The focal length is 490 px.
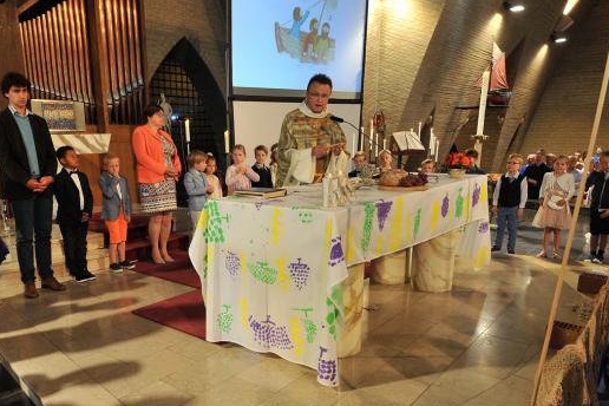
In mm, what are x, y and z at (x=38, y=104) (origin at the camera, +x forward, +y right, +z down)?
(6306, -3521, -1295)

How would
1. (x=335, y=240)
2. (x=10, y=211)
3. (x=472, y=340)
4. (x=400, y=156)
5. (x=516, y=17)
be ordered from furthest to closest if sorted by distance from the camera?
(x=516, y=17), (x=400, y=156), (x=10, y=211), (x=472, y=340), (x=335, y=240)

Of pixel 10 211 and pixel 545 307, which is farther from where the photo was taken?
pixel 10 211

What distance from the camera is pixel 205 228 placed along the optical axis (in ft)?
10.7

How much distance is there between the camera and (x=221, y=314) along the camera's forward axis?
330cm

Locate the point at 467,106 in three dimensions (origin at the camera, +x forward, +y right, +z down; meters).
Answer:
(13.76, 4.14, -2.40)

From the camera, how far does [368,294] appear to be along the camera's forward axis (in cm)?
480

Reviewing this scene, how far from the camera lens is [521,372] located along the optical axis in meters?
3.26

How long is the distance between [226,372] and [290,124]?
2.04 m

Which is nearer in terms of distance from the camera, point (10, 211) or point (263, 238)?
point (263, 238)

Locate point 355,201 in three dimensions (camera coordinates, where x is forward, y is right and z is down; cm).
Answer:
(324, 32, 0)

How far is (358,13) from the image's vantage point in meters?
8.88

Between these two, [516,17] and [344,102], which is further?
[516,17]

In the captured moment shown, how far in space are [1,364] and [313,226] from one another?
7.97 ft

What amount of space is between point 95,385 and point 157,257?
2.98 meters

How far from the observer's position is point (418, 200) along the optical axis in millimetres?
3852

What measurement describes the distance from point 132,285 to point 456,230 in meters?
3.23

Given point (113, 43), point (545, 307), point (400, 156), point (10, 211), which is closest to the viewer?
point (545, 307)

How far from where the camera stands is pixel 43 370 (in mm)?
2892

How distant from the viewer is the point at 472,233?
5448 mm

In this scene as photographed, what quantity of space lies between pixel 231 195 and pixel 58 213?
2.36 m

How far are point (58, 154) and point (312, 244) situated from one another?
128 inches

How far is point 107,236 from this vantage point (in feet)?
18.3
